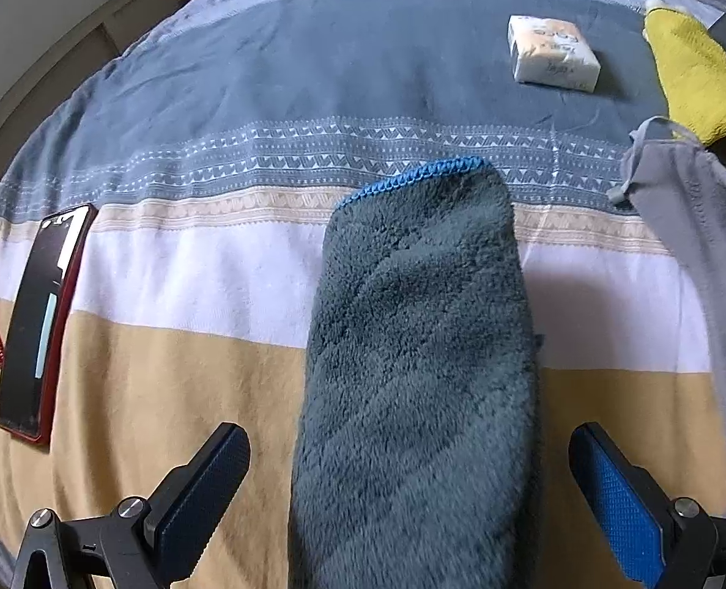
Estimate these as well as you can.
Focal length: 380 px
[request] Find the distance between the spot at (246, 388) and the camera. Report lengths in centimeters. Reply in plain English.
[reply] Its depth is about 14 cm.
[request] Depth-wise, how much farther is the spot at (550, 171) than the spot at (514, 413) (centimeters)? Reply in plain English.
[reply] My estimate is 8 cm.
[request] Is the spot at (197, 442) at a shallower depth than the spot at (159, 218)?
[reply] yes
[request] How much distance separates the camera from the spot at (224, 162) (centimeters)? Reply in plain English.
[reply] Looks like 19 cm.
[request] Give me the depth of the spot at (181, 219). Report lengths in centimeters. Reply in plain English.
[reply] Its depth is about 18 cm.
[request] Kindly provide the distance between the spot at (514, 413) and the spot at (246, 388). Report lengths in centimeters. Reply in plain English.
[reply] They're about 10 cm apart.
[request] Please compute the straight-line distance between the spot at (224, 162) and the spot at (197, 442). Report lengths in centimeters. Reply in plain English.
[reply] It's about 15 cm.
